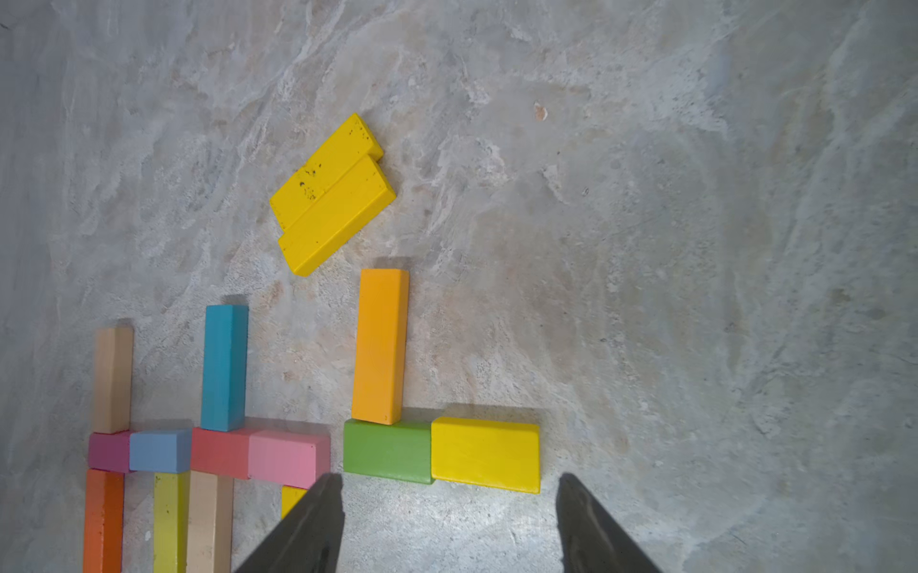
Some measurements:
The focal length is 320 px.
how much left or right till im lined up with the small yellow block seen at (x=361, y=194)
Probably 5.8 cm left.
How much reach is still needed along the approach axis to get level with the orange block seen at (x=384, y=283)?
12.6 cm in the pointing direction.
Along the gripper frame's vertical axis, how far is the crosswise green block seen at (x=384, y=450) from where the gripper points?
Move the gripper 7.6 cm down.
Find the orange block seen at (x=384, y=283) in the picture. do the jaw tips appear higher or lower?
In the picture, the jaw tips appear lower than the orange block seen at (x=384, y=283).
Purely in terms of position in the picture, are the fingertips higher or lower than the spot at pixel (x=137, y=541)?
The fingertips are higher in the picture.
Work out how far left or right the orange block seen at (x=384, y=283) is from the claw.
4.1 cm left or so.
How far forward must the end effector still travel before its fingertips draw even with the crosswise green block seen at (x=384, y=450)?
Roughly 7.6 cm ahead of the tips.
